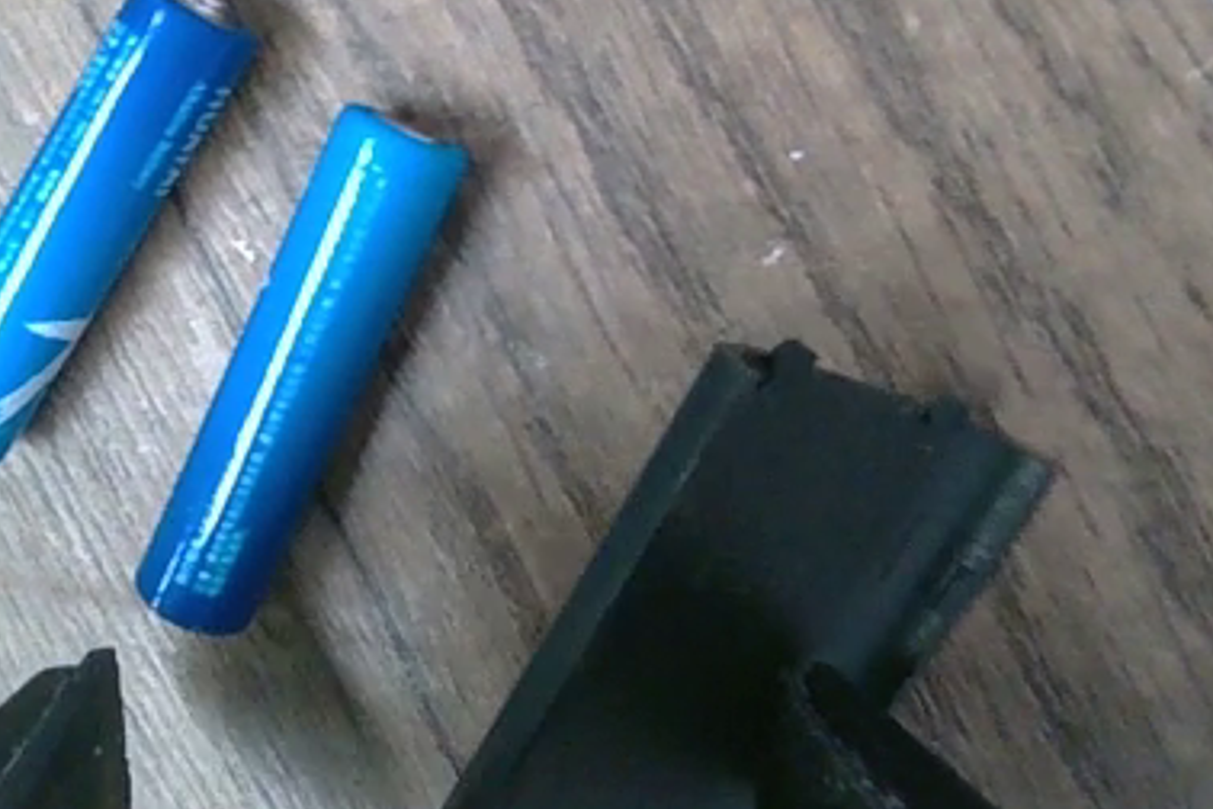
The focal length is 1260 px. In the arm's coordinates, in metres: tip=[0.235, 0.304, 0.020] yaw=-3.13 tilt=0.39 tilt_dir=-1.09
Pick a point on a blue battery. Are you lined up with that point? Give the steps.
Blue battery: at (171, 59)
Going straight down, the gripper lands at: (496, 744)
Offset right in the image: about -0.024 m
Offset up in the image: about 0.051 m
Image right, in the arm's axes = (cos(yaw), sin(yaw)) = (cos(-3.13), sin(-3.13)) = (-1.000, -0.012)
Image up, in the arm's axes = (-sin(yaw), cos(yaw)) = (0.012, -1.000)
Move = offset right * image right + offset up * image up = -0.024 * (-1.000, -0.012) + 0.051 * (0.012, -1.000) = (0.025, -0.051) m
Target = tip + move = (0.235, 0.304) + (0.025, -0.051) = (0.260, 0.253) m
Distance to move = sqrt(0.025^2 + (-0.051)^2) = 0.057 m
Lined up (within 0.02 m)? 0.057 >= 0.02, so no
